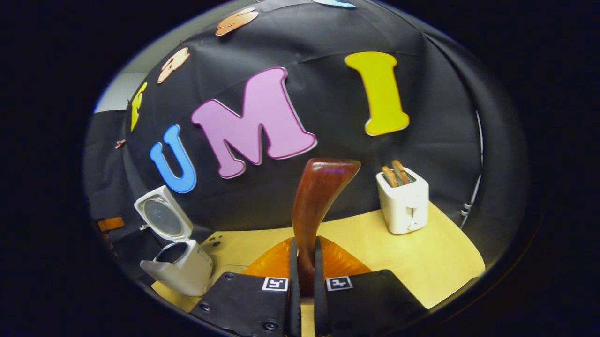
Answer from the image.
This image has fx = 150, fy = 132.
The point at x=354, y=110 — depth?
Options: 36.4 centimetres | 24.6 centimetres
36.4 centimetres
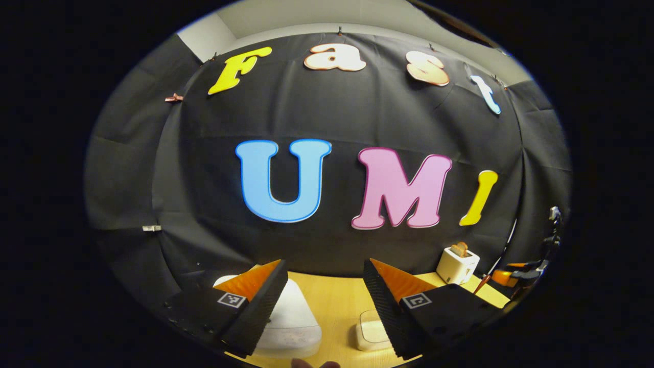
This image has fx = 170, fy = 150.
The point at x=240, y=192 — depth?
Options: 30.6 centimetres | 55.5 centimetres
55.5 centimetres
